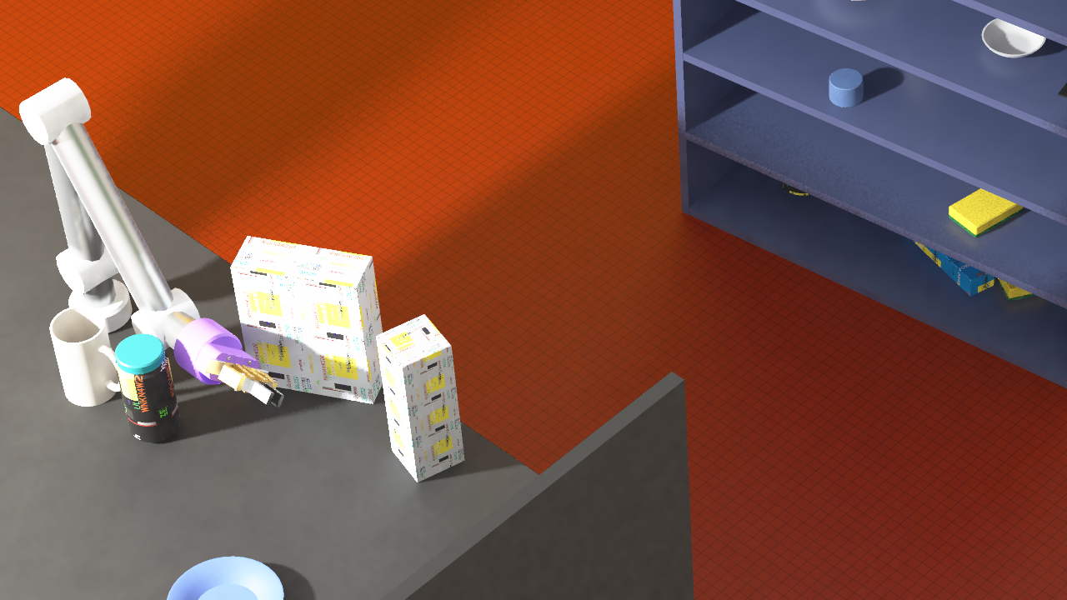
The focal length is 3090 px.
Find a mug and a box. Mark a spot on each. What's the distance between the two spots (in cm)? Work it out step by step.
Mug: at (84, 356), depth ≈ 392.5 cm
Box: at (310, 317), depth ≈ 387.6 cm
Gap across the image ≈ 29.5 cm
Depth gap = 392.5 - 387.6 = 4.9 cm
Straight-line distance = √(gap across the image² + depth gap²) = √(29.5² + 4.9²) = 29.9 cm
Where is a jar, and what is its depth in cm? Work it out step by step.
Location: (147, 388)
Opposite edges: (122, 393), (172, 382)
Size in pixels = √((172 - 122)² + (393 - 382)²) = 51 px
Actual size ≈ 6.4 cm
Depth = focal length × actual size / size in pixels = 3090 × 6.4 / 51 = 387.8 cm
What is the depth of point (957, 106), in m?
5.060
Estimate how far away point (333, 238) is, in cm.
547.4
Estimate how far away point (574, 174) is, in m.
5.557
